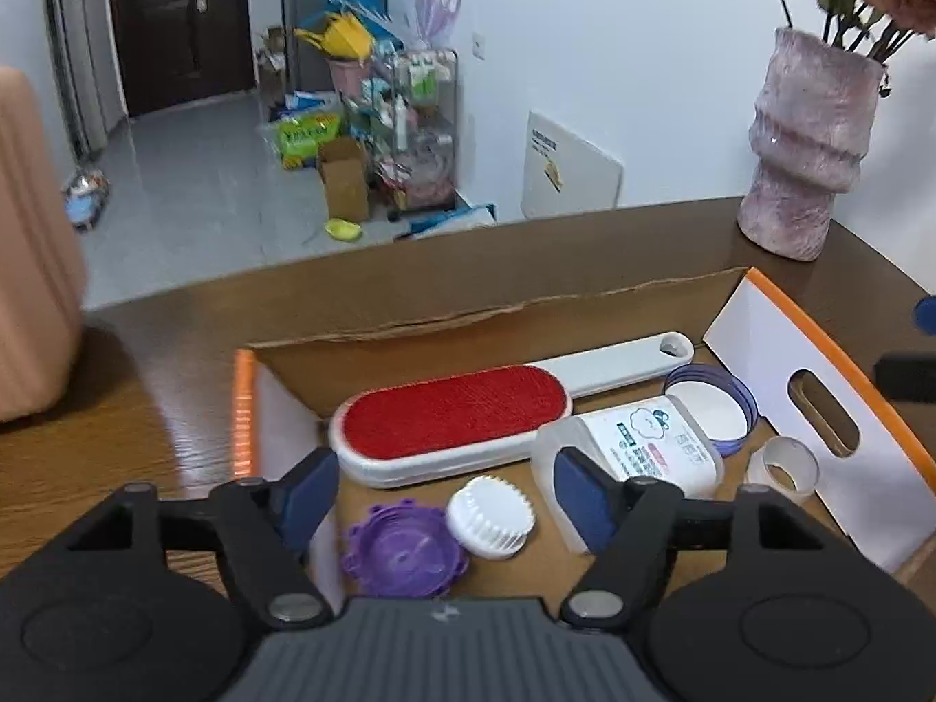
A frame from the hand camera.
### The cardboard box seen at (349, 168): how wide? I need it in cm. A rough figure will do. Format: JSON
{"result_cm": 17}

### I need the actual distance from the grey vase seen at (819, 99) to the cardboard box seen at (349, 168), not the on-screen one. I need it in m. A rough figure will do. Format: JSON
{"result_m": 1.70}

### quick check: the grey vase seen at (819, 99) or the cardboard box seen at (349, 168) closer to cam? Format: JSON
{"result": "grey vase"}

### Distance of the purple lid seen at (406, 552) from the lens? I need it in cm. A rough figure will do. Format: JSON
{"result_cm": 21}

